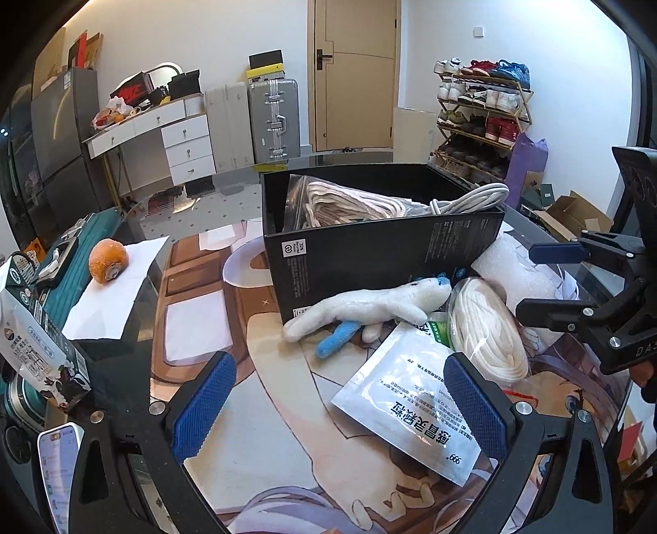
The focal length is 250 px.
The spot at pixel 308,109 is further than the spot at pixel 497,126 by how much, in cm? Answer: 82.7 cm
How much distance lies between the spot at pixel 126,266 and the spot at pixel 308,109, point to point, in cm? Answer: 230.5 cm
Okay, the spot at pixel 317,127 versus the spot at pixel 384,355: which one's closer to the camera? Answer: the spot at pixel 384,355
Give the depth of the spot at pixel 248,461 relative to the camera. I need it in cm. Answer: 10.4 cm
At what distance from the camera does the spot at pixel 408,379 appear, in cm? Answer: 12.7 cm
